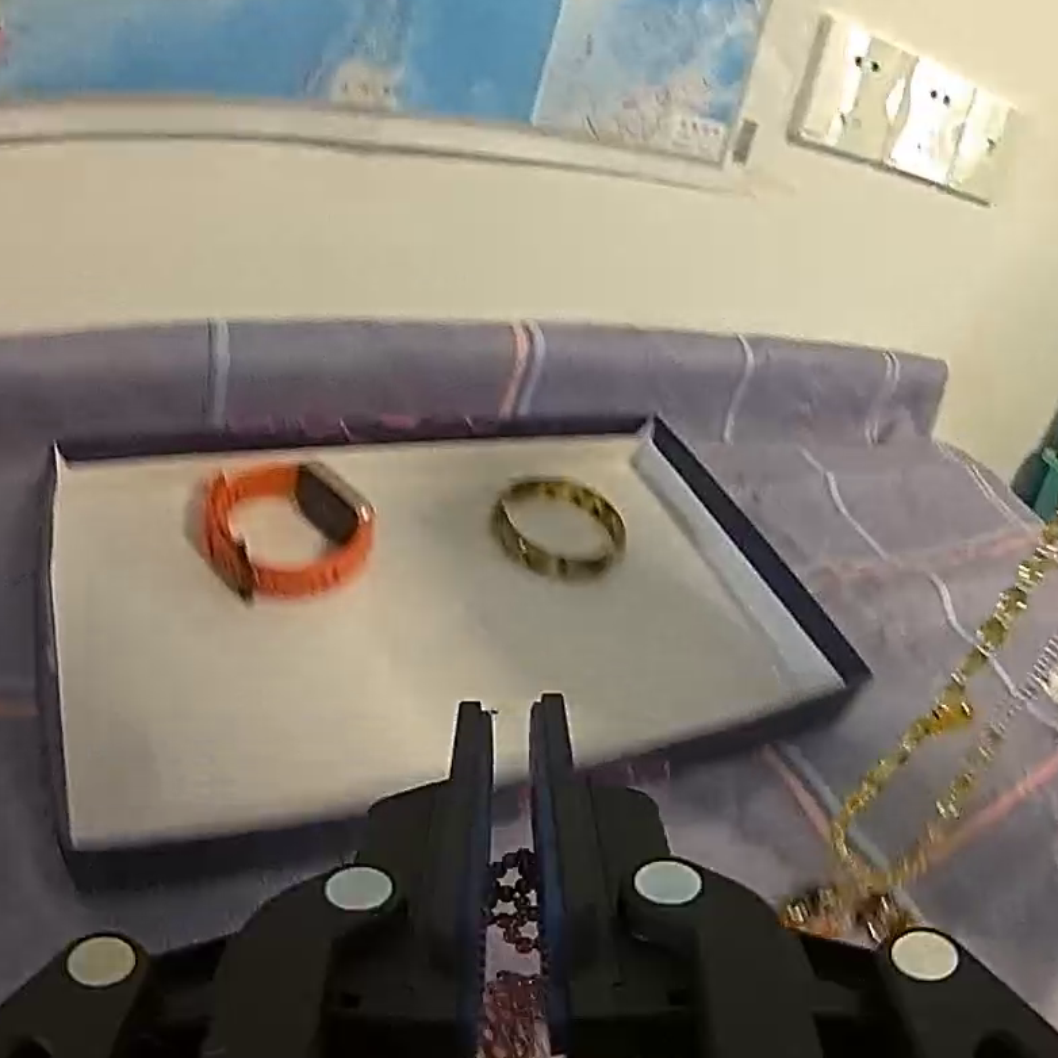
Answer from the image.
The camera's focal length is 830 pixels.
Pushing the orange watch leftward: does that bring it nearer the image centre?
no

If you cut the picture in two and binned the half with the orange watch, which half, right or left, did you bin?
left

